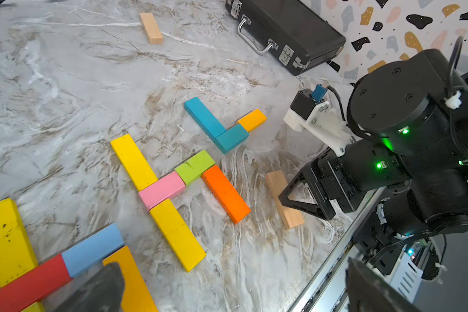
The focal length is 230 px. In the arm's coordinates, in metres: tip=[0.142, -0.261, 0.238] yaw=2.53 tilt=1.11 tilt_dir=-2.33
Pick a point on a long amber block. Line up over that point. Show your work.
Long amber block: at (133, 290)
Going straight down, the gripper lands at: (179, 302)
Offset right in the picture ≈ -0.053 m
Offset up in the picture ≈ 0.009 m
Picture right, in the arm's axes = (cos(yaw), sin(yaw)) = (cos(2.53), sin(2.53)) = (-0.819, 0.574)
Picture up, in the arm's axes = (-sin(yaw), cos(yaw)) = (-0.574, -0.819)
Move = offset right * picture right + offset up * picture up = -0.053 * (-0.819, 0.574) + 0.009 * (-0.574, -0.819) = (0.038, -0.038) m
Target = tip + move = (0.142, -0.261) + (0.038, -0.038) = (0.180, -0.299) m
Length of the move = sqrt(0.038^2 + (-0.038)^2) = 0.054 m
Lined up before moving (within 0.02 m)? 0.054 >= 0.02, so no
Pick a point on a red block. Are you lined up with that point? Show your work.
Red block: at (31, 286)
Going straight down, the gripper lands at: (179, 302)
Offset right in the picture ≈ -0.155 m
Offset up in the picture ≈ 0.010 m
Picture right, in the arm's axes = (cos(yaw), sin(yaw)) = (cos(2.53), sin(2.53)) = (-0.819, 0.574)
Picture up, in the arm's axes = (-sin(yaw), cos(yaw)) = (-0.574, -0.819)
Move = offset right * picture right + offset up * picture up = -0.155 * (-0.819, 0.574) + 0.010 * (-0.574, -0.819) = (0.121, -0.097) m
Target = tip + move = (0.142, -0.261) + (0.121, -0.097) = (0.263, -0.358) m
Length of the move = sqrt(0.121^2 + (-0.097)^2) = 0.155 m
Lined up (within 0.02 m)? 0.155 >= 0.02, so no
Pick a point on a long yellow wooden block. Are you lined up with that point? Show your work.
Long yellow wooden block: at (133, 162)
Going straight down, the gripper lands at: (179, 302)
Offset right in the picture ≈ -0.090 m
Offset up in the picture ≈ 0.159 m
Picture right, in the arm's axes = (cos(yaw), sin(yaw)) = (cos(2.53), sin(2.53)) = (-0.819, 0.574)
Picture up, in the arm's axes = (-sin(yaw), cos(yaw)) = (-0.574, -0.819)
Move = offset right * picture right + offset up * picture up = -0.090 * (-0.819, 0.574) + 0.159 * (-0.574, -0.819) = (-0.018, -0.182) m
Target = tip + move = (0.142, -0.261) + (-0.018, -0.182) = (0.124, -0.443) m
Length of the move = sqrt((-0.018)^2 + (-0.182)^2) = 0.183 m
Lined up (within 0.02 m)? 0.183 >= 0.02, so no
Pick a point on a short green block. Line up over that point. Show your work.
Short green block: at (194, 166)
Going straight down, the gripper lands at: (179, 302)
Offset right in the picture ≈ -0.002 m
Offset up in the picture ≈ 0.166 m
Picture right, in the arm's axes = (cos(yaw), sin(yaw)) = (cos(2.53), sin(2.53)) = (-0.819, 0.574)
Picture up, in the arm's axes = (-sin(yaw), cos(yaw)) = (-0.574, -0.819)
Move = offset right * picture right + offset up * picture up = -0.002 * (-0.819, 0.574) + 0.166 * (-0.574, -0.819) = (-0.094, -0.137) m
Target = tip + move = (0.142, -0.261) + (-0.094, -0.137) = (0.048, -0.398) m
Length of the move = sqrt((-0.094)^2 + (-0.137)^2) = 0.166 m
Lined up before moving (within 0.02 m)? 0.166 >= 0.02, so no
